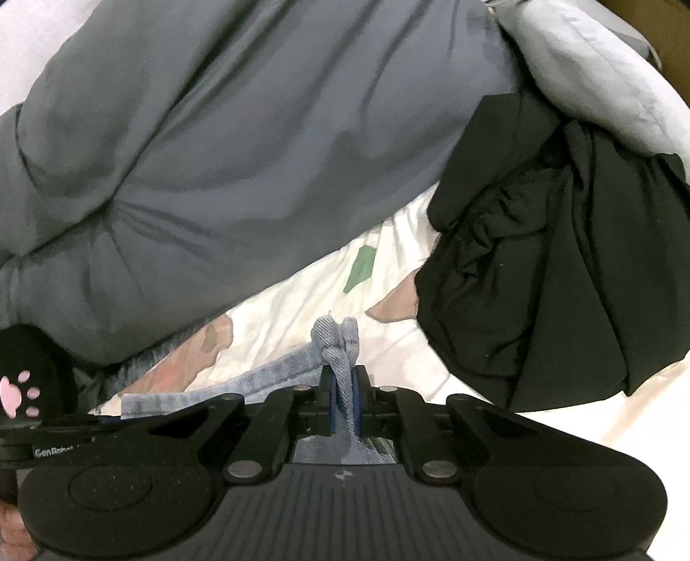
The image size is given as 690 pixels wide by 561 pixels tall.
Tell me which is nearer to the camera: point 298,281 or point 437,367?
point 437,367

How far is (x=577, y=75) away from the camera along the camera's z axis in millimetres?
163

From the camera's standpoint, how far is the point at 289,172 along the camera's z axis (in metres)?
0.27

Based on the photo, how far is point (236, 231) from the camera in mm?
297

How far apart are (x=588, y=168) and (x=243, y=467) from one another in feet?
0.88

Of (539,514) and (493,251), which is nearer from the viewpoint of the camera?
(539,514)

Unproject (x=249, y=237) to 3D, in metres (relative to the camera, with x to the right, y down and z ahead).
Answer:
(-0.089, -0.040, 0.301)

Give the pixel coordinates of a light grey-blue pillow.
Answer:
(607, 73)

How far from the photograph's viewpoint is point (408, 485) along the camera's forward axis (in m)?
0.05

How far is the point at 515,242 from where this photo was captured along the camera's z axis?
223 mm

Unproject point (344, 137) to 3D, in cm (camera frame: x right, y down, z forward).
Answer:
(0.0, -12.0, 26.1)

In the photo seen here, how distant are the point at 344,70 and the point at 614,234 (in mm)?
240

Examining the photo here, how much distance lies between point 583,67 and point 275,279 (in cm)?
34.6

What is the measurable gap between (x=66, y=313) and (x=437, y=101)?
46.8 centimetres

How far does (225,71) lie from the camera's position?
8.48 inches

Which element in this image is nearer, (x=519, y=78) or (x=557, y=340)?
(x=557, y=340)

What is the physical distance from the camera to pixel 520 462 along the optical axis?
0.174 ft

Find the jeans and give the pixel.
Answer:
[336, 345]

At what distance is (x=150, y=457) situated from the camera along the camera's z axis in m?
0.05
